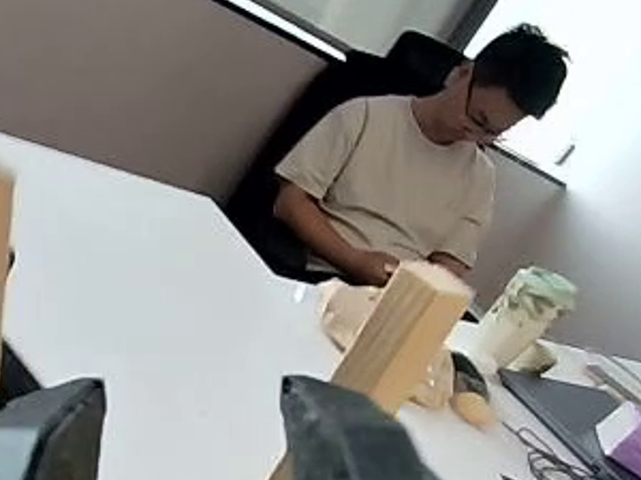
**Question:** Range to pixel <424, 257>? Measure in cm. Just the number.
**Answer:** 148.7

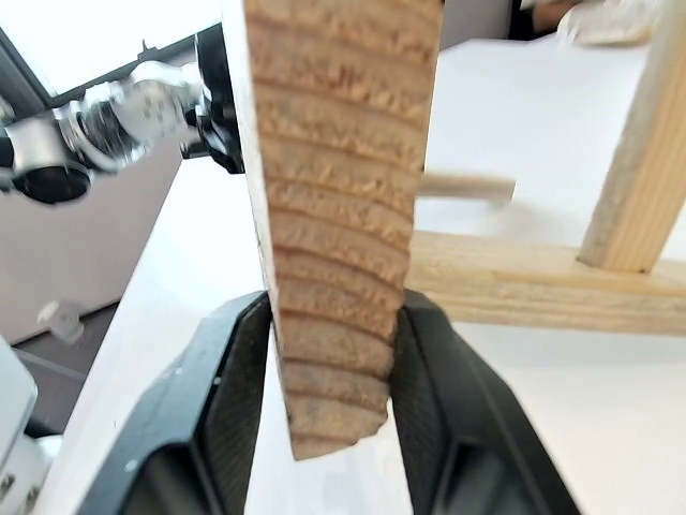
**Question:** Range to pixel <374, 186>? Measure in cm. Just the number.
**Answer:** 6.9

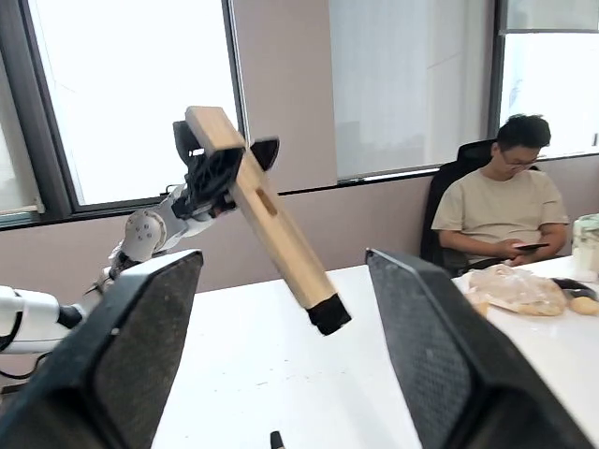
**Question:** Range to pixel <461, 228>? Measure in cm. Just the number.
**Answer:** 128.8

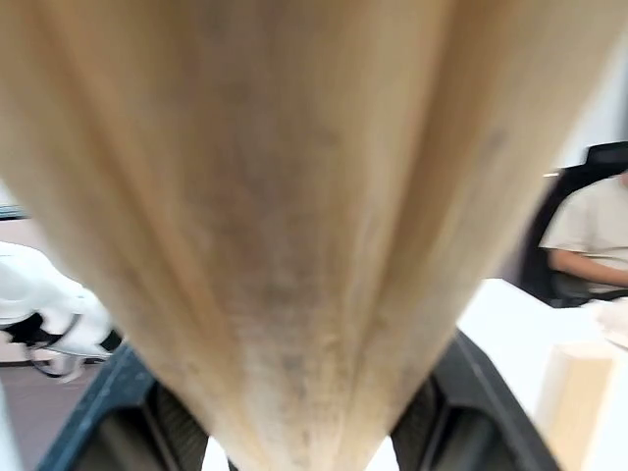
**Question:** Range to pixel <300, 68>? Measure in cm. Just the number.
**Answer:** 4.1

